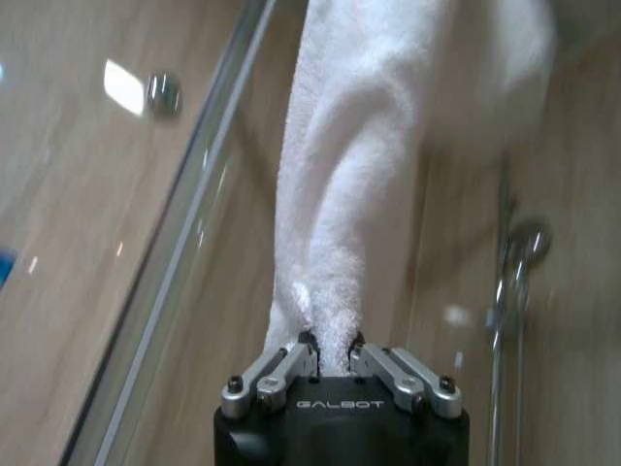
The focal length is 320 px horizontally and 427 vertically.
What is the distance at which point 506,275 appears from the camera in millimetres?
927

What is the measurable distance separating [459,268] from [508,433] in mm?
431

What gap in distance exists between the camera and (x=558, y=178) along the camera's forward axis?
87.6 cm

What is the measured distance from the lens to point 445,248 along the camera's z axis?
3.911 feet

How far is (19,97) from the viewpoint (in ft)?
2.536

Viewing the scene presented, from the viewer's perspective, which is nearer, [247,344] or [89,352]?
[89,352]

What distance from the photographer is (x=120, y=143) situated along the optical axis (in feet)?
2.815

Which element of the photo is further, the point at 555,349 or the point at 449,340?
the point at 449,340

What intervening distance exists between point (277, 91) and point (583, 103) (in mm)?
912

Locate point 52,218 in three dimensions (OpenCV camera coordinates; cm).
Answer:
(-62.9, -2.8, 75.6)

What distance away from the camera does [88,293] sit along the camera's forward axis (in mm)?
762

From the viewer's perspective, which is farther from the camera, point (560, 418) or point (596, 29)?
point (596, 29)

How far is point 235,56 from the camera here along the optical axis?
0.566 meters

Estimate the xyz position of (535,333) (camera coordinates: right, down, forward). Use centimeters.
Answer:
(57.1, 19.0, 80.3)

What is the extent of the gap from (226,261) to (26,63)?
2.018 ft

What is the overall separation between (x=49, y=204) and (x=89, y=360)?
29.9 centimetres

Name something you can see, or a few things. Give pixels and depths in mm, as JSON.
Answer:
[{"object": "shower hose", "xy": [507, 292], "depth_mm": 907}]

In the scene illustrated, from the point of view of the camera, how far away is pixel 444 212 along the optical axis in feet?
4.093
